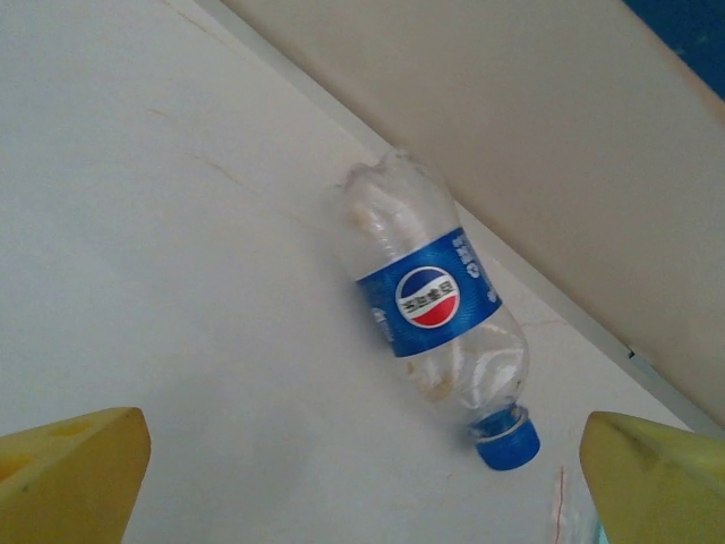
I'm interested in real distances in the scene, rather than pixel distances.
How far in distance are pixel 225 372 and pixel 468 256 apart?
0.401ft

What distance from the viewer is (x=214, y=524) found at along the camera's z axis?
0.186 meters

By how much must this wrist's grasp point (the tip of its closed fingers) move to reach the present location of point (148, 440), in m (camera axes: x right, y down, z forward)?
(-0.047, 0.003, 0.002)

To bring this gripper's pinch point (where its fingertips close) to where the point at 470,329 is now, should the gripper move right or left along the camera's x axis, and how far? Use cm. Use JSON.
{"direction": "right", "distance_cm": 4.6}

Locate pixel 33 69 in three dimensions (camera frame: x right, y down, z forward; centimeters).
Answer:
(-15.4, -9.6, 20.8)

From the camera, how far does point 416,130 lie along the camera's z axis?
0.277m

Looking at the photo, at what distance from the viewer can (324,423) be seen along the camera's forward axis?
0.699ft

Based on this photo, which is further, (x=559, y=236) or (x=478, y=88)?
(x=559, y=236)

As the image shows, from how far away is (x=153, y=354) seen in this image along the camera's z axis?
0.640 ft

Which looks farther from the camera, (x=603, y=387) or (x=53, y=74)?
(x=603, y=387)

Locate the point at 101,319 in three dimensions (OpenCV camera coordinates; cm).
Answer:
(-11.2, 2.0, 19.1)

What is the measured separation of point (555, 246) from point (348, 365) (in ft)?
0.527

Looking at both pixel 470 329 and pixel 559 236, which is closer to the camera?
pixel 470 329

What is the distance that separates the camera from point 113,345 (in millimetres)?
190

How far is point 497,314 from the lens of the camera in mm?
200

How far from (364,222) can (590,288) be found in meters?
0.188

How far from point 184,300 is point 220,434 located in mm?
62

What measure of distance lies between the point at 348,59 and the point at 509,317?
0.175 metres

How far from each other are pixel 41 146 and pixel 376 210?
0.155m

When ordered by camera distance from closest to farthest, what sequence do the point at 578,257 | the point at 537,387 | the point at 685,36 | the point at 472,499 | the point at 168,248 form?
the point at 685,36 < the point at 168,248 < the point at 472,499 < the point at 537,387 < the point at 578,257

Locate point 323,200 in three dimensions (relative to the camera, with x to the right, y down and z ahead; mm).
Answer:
(-20, -40, 246)

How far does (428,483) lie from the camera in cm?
22.4

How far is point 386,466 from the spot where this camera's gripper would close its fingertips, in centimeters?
14.0

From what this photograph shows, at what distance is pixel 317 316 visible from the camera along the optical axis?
0.743ft

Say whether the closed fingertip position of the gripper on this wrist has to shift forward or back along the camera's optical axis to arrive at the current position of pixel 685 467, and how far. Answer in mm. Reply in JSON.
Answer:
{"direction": "back", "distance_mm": 27}

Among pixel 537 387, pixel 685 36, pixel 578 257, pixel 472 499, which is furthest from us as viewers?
pixel 578 257

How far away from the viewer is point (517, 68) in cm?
21.2
